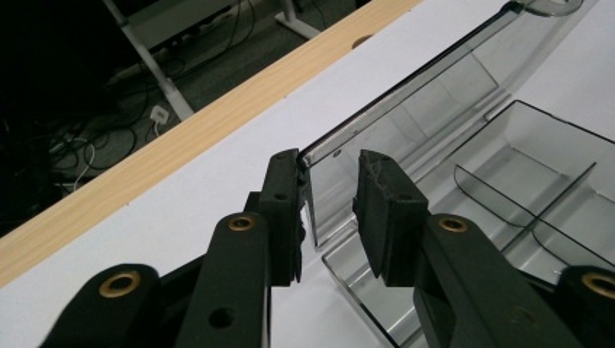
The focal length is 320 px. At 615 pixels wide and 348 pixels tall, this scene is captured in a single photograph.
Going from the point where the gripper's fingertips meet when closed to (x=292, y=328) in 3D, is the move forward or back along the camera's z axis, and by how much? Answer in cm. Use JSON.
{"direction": "forward", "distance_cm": 9.8}

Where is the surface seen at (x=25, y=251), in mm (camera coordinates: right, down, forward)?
(-304, 85, 337)

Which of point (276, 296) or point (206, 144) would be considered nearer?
point (276, 296)

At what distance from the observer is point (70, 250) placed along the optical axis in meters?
0.294

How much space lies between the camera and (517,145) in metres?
0.249

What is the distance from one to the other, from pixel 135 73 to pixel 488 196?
6.799ft

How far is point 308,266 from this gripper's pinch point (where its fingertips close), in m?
0.138

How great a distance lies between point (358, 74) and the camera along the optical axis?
1.153ft

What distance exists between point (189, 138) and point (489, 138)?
0.322m

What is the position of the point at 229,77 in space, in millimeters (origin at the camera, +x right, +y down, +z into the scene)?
(-388, -488, 1595)

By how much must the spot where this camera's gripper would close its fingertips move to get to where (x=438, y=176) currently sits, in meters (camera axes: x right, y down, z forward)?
(0.090, -0.005, 0.126)

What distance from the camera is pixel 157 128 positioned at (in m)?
1.471

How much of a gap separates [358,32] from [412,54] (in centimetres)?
11.9

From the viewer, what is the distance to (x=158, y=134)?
1.443 metres

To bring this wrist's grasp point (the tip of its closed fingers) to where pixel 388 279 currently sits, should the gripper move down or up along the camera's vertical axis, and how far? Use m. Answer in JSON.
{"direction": "down", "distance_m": 0.022}

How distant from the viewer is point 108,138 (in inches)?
59.52

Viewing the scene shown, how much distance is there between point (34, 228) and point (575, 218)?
0.515 metres

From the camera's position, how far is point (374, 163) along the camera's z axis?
0.331ft

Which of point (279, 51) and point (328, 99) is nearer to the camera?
point (328, 99)

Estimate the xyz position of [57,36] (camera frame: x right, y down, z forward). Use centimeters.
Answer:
(-102.1, -56.0, 127.7)

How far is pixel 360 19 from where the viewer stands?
459 mm

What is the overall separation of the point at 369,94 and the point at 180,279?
0.966 ft

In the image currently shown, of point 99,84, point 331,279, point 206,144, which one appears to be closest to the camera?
point 331,279

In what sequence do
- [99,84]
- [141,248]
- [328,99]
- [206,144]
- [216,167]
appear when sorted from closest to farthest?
[141,248], [216,167], [328,99], [206,144], [99,84]

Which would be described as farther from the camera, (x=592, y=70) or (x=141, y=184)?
(x=141, y=184)

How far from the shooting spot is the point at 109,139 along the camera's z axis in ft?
4.931

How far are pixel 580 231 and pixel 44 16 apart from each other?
180.8 centimetres
